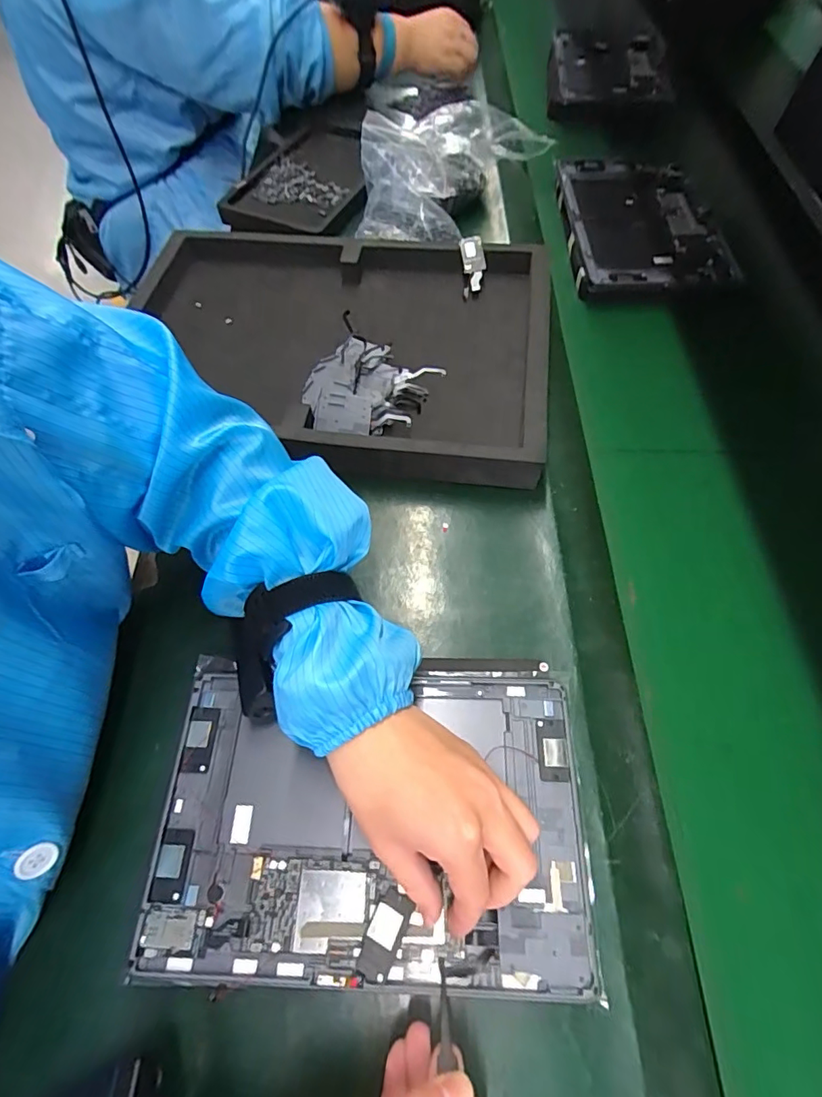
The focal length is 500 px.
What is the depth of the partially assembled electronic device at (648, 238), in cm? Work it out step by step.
Edge pixels: (570, 264), (737, 264)
Actual size ≈ 20.5 cm
Apparent size = 737 - 570 = 167 px
Distance from the camera = focal length · actual size / apparent size = 500 · 20.5 / 167 = 61.4 cm
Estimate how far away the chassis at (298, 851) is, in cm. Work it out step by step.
Edge pixels: (144, 888), (592, 888)
Actual size ≈ 27.5 cm
Apparent size = 592 - 144 = 448 px
Distance from the camera = focal length · actual size / apparent size = 500 · 27.5 / 448 = 30.7 cm
